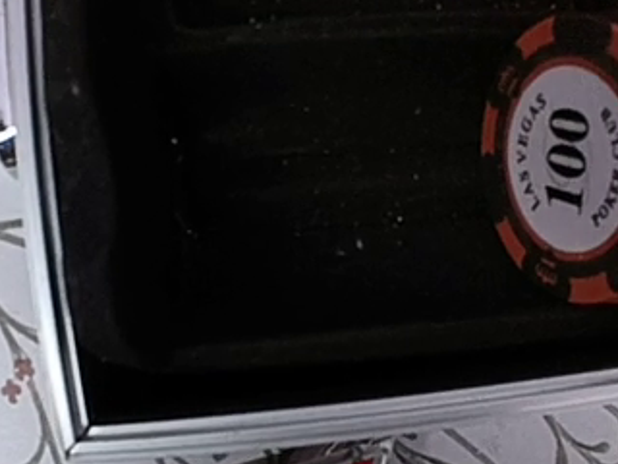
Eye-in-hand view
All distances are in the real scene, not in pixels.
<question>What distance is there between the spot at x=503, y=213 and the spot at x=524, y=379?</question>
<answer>about 3.1 centimeters</answer>
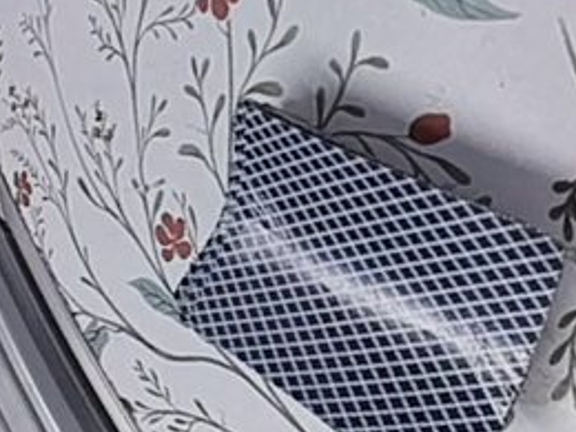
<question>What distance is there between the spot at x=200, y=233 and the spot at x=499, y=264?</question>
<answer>about 10.7 centimeters</answer>
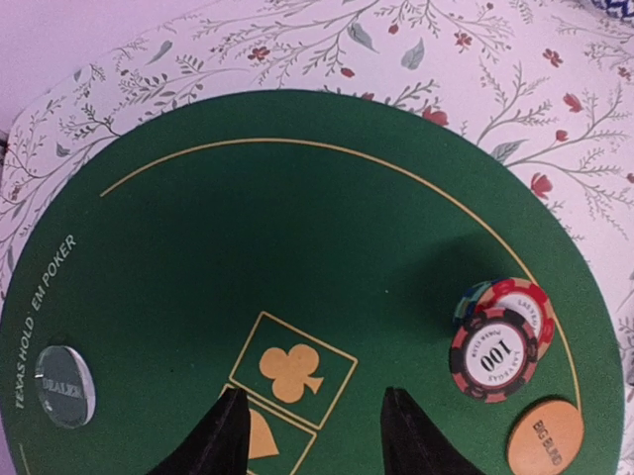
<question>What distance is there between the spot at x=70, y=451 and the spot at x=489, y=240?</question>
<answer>about 31.5 centimeters</answer>
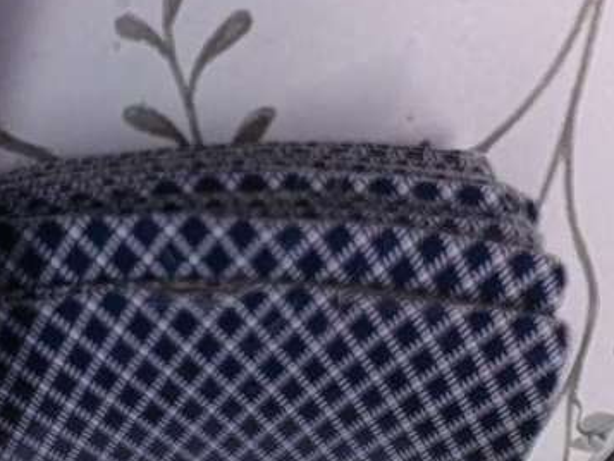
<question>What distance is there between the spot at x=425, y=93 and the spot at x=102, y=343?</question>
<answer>about 4.6 centimeters</answer>
